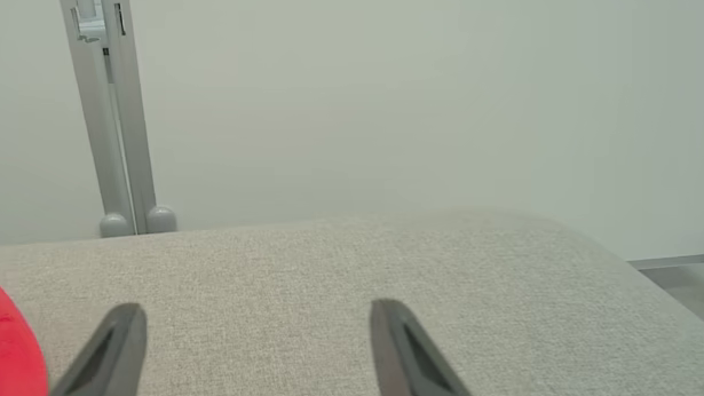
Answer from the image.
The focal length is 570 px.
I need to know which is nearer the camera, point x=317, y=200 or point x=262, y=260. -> point x=262, y=260
